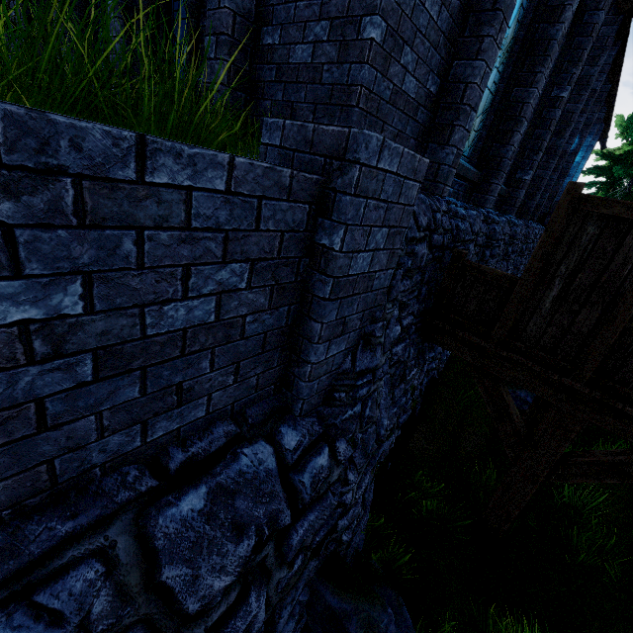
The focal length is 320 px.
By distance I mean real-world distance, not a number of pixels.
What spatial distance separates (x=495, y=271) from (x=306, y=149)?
3.40 m

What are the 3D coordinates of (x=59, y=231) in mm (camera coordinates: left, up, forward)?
(964, 318, 1188)

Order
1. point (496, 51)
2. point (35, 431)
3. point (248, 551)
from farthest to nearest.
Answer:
point (496, 51) → point (248, 551) → point (35, 431)

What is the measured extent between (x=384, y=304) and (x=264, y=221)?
1.64 metres

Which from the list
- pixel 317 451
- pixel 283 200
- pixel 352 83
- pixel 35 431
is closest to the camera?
pixel 35 431

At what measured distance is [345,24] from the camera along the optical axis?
3178 mm

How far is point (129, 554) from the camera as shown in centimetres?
168

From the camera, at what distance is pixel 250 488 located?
2.24 m

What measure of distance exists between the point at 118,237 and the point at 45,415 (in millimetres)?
874

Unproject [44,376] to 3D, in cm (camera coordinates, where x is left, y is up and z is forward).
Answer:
(117, -26, 136)

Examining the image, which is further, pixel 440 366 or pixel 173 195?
pixel 440 366

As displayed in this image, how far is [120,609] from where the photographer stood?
1.59m

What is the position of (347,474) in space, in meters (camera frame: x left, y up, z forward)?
(-0.32, -1.62, 3.24)

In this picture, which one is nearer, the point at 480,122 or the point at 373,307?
the point at 373,307

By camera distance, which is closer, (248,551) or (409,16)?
(248,551)

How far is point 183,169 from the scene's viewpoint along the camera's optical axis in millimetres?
1426

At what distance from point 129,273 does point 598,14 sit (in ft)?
38.0

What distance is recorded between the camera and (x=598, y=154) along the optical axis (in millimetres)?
20609

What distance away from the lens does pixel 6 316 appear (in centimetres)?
117

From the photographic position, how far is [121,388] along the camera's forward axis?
165 centimetres

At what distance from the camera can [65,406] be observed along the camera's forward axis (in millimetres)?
1478

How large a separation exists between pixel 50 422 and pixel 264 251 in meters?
1.38

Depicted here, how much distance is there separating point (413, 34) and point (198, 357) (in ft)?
13.3
